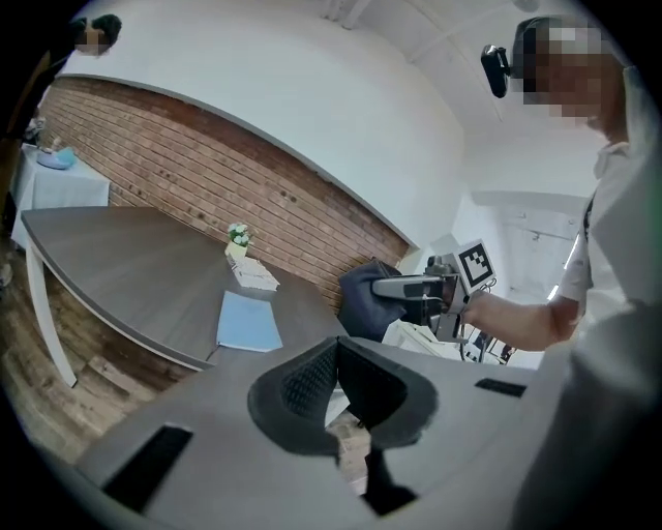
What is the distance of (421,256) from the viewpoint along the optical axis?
122.8cm

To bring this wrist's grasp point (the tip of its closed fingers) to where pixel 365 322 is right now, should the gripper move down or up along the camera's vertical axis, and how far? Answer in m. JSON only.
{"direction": "down", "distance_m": 0.045}

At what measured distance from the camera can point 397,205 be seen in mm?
1052

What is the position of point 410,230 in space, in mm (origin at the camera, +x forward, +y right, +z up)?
(1155, 617, 254)

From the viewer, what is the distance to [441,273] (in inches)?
8.34

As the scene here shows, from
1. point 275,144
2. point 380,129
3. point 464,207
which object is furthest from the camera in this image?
point 464,207

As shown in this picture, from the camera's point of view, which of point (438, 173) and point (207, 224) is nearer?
point (207, 224)

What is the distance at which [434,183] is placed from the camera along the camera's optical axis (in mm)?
1120

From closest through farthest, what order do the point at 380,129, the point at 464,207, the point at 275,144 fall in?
the point at 275,144
the point at 380,129
the point at 464,207

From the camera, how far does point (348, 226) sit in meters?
1.116

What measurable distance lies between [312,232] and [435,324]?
3.044 feet

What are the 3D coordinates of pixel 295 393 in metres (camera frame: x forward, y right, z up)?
(0.060, -0.018, -0.063)

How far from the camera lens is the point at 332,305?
1.229 m

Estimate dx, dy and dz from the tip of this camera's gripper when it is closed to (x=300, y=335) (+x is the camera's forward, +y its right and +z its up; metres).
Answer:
(0.334, -0.106, -0.172)

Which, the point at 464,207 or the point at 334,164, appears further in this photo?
the point at 464,207

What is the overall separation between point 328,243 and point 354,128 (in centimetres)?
78.5

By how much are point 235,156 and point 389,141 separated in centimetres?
101.4

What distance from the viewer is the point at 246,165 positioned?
30.52 inches

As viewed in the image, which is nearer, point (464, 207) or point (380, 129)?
point (380, 129)

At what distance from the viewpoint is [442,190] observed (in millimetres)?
1166

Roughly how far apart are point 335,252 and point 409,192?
2.374ft

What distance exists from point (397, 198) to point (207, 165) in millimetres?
1266

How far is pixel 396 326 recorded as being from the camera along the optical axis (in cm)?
126.4

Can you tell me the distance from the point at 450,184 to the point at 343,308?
4.915ft

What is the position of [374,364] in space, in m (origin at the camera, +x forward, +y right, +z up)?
(0.069, 0.021, -0.052)

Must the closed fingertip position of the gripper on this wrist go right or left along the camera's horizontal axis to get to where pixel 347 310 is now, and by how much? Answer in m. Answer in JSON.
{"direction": "right", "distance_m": 0.090}

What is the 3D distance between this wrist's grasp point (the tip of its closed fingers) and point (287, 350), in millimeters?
319
